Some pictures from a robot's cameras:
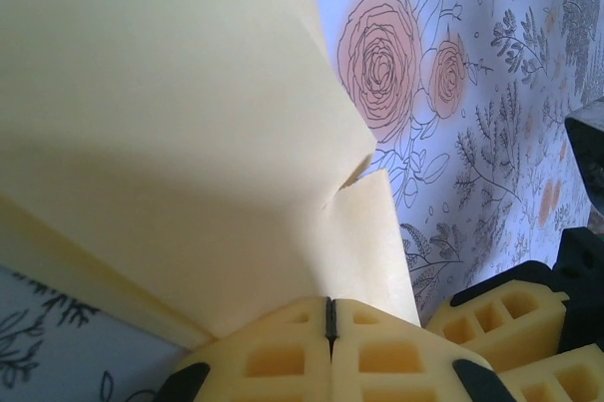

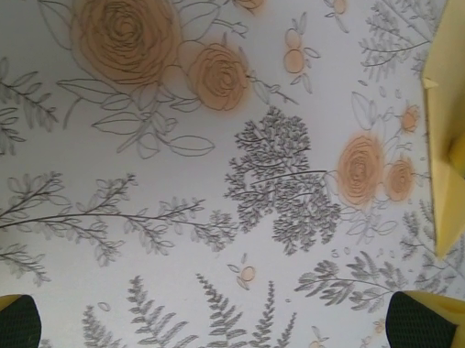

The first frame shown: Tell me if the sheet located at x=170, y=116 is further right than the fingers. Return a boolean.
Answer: False
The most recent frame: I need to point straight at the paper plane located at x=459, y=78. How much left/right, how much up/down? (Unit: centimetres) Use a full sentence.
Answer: To face the paper plane located at x=459, y=78 head-on, the hand should translate 17.2 centimeters to the right and 2.8 centimeters up.
